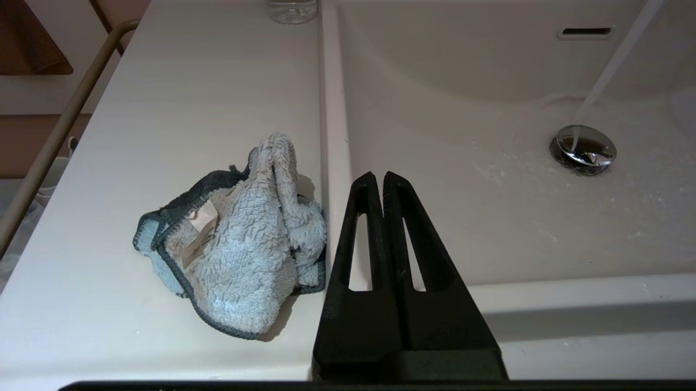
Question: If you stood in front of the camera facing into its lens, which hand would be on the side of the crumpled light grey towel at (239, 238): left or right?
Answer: right

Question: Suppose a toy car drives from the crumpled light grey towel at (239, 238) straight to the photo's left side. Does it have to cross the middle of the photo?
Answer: no

